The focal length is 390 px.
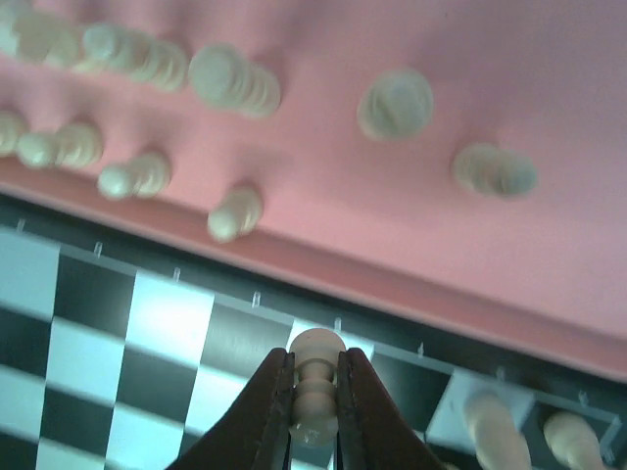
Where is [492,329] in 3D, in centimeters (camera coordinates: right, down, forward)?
(6.6, 3.5, 14.1)

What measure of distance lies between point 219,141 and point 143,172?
3.0 centimetres

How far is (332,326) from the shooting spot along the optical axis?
5.65 inches

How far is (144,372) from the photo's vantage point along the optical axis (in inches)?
6.18

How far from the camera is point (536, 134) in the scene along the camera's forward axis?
0.133 metres

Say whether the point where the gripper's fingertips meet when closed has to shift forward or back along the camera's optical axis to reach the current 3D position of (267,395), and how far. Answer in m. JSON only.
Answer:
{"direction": "back", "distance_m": 0.028}

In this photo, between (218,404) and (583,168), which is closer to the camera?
(583,168)

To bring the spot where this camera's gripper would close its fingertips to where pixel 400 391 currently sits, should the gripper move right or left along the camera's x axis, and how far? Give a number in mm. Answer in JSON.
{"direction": "right", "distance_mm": 32}

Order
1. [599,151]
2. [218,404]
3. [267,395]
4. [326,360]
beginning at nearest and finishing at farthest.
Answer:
[267,395] < [326,360] < [599,151] < [218,404]

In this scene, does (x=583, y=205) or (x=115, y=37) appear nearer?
(x=115, y=37)

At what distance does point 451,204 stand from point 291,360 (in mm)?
89

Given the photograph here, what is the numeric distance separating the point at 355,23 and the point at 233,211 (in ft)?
0.249

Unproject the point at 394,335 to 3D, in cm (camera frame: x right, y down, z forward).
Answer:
(3.0, 3.7, 14.2)

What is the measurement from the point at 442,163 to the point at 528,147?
3.0cm

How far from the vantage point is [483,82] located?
13.0 centimetres

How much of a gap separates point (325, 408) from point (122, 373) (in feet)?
0.379

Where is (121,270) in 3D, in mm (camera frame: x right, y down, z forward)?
(-74, 14, 146)

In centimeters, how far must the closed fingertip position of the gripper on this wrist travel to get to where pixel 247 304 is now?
5.6

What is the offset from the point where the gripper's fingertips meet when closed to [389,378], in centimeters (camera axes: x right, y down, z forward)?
(2.8, 2.1, 5.1)

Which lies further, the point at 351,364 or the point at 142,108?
the point at 142,108

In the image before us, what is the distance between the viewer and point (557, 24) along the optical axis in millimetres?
124

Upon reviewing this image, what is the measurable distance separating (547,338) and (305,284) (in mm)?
93

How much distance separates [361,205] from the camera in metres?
0.145

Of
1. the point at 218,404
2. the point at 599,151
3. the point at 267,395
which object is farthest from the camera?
the point at 218,404

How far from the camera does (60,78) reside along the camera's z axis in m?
0.144

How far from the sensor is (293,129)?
140 millimetres

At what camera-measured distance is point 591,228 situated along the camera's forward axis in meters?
0.139
